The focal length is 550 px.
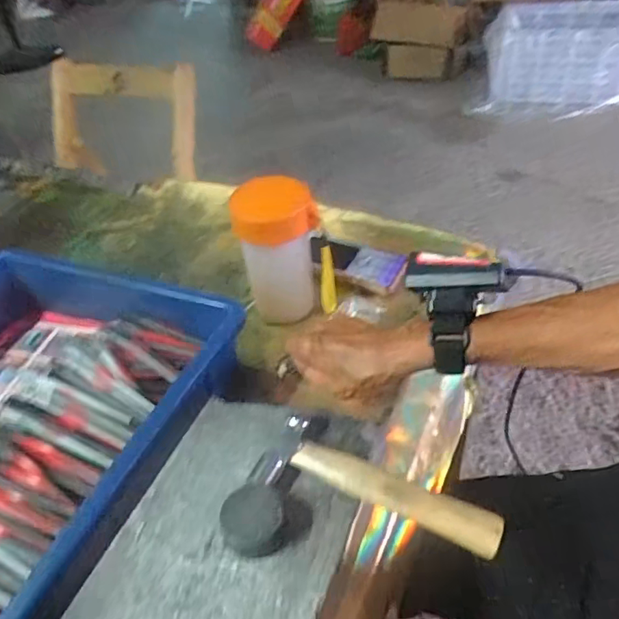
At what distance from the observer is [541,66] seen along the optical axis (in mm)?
2018

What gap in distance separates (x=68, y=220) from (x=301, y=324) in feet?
1.214

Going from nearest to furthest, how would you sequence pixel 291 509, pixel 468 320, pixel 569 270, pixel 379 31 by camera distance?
pixel 291 509, pixel 468 320, pixel 569 270, pixel 379 31

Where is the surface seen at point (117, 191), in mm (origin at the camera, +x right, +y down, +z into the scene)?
(-256, -158, 729)

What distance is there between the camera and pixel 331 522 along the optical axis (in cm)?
33.1

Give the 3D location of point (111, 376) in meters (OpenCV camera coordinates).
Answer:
(-0.156, 0.053, 0.432)

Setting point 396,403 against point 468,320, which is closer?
point 468,320

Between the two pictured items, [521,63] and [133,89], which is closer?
[133,89]

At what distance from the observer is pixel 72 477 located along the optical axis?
0.377m

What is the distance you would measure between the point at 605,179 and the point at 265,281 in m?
1.584

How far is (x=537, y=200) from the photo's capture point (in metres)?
1.628

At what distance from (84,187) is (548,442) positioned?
0.913 meters

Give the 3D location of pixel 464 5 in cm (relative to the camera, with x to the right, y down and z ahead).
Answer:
(58.8, -115.2, 207.2)

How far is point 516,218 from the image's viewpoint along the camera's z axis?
154.9cm

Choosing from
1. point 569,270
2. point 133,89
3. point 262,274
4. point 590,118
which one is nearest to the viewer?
point 262,274

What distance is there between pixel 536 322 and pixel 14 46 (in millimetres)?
2770

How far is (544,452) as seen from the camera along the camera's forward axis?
40.17 inches

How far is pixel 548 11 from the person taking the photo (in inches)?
81.42

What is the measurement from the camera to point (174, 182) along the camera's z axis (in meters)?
0.748

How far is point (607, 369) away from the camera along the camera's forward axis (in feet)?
1.143

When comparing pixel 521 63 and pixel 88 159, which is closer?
pixel 88 159

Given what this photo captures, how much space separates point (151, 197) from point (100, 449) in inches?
16.79

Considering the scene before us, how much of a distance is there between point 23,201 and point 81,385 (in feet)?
1.441
